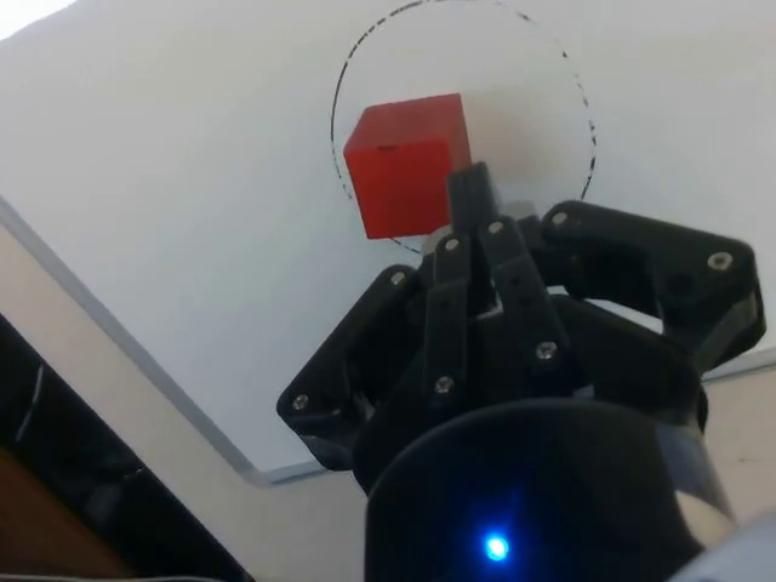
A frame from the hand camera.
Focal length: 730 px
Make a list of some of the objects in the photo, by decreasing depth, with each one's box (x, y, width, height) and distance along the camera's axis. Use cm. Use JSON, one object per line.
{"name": "whiteboard", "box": [0, 0, 776, 483], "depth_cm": 42.1}
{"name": "red cube", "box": [344, 93, 128, 146], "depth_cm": 32.7}

